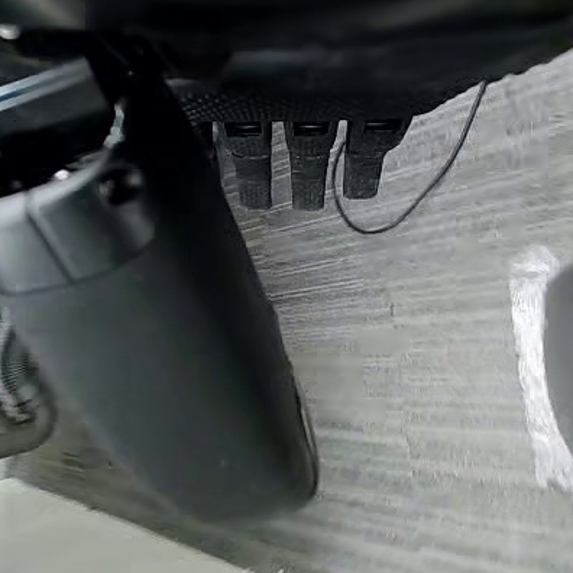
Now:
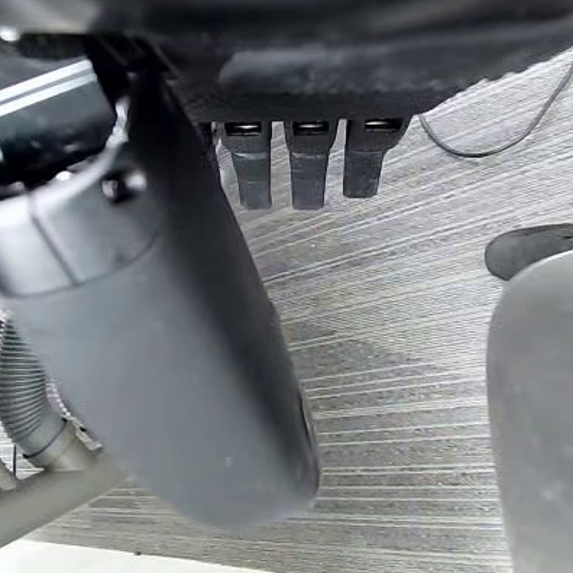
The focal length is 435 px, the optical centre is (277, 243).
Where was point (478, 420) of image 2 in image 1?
[354, 439]
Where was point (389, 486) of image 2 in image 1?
hidden
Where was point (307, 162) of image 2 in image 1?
on the gripper
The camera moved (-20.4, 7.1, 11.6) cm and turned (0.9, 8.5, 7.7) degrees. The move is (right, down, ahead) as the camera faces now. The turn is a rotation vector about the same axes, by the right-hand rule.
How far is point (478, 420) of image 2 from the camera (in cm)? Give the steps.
Match in image 1: (354, 439)
Lens distortion: small
Corrected for the turn = (354, 439) rotated by (-0.9, -8.5, -7.7) degrees = (315, 436)
Disparity in x = 315 - 478 = -163 px
Pixels from centre = 315 - 277 = 38 px
Depth = (focal length * move right - pixels from centre * move ahead) / disparity = (435 * (-20.4) - 38 * 11.6) / (-163) = (-8874 - 440.8) / (-163) = -9314.8 / (-163) = 57.1 cm
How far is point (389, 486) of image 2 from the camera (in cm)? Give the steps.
Match in image 1: hidden, so can't triangulate
Estimated depth ≈ 63.0 cm
